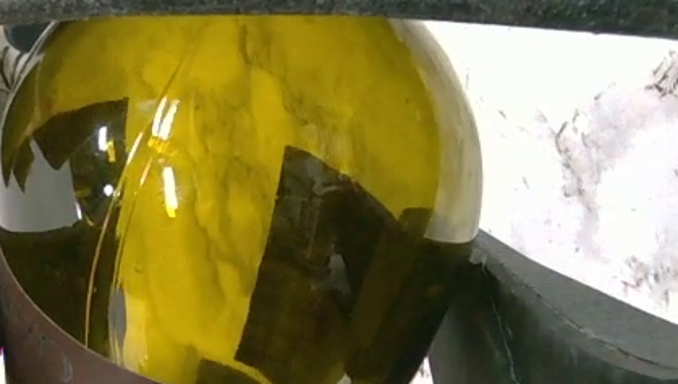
[INFO] range offset the spot at pixel (494, 303) behind the spot at pixel (308, 230): 0.023 m
[INFO] the spot at pixel (190, 138) depth value: 0.080 m
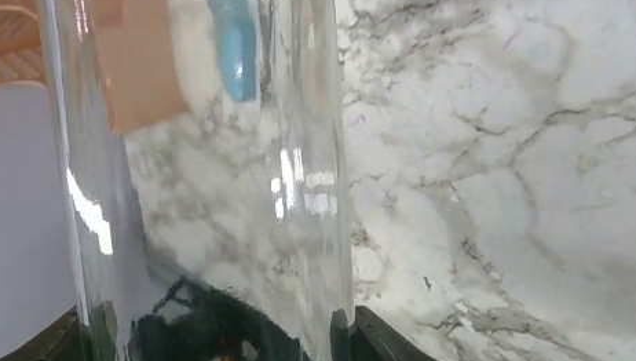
[INFO] range offset the spot at pixel (427, 57) behind the spot at pixel (609, 28): 0.074 m
[INFO] the spot at pixel (209, 229) depth value: 0.133 m
